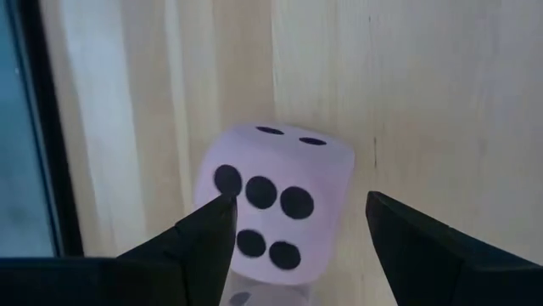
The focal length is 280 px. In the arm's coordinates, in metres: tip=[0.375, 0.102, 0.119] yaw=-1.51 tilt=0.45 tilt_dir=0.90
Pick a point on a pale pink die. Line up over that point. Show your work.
Pale pink die: pixel (273, 202)
Where the gripper would land: (315, 189)
Offset right in the picture ≈ -0.022 m
Offset up in the picture ≈ -0.008 m
Picture right, in the arm's axes = (cos(yaw), sin(yaw)) = (cos(-1.51), sin(-1.51)) = (0.061, -0.998)
Picture up, in the arm's axes = (-sin(yaw), cos(yaw)) = (0.998, 0.061)
Move = offset right × picture right + offset up × picture up = -0.022 × (0.061, -0.998) + (-0.008) × (0.998, 0.061) = (-0.009, 0.021) m
Target = tip + move = (0.375, 0.102) + (-0.009, 0.021) = (0.366, 0.123) m
Distance to move = √((-0.009)² + 0.021²) = 0.023 m
Lined up before moving (within 0.02 m)? 0.023 ≥ 0.02, so no
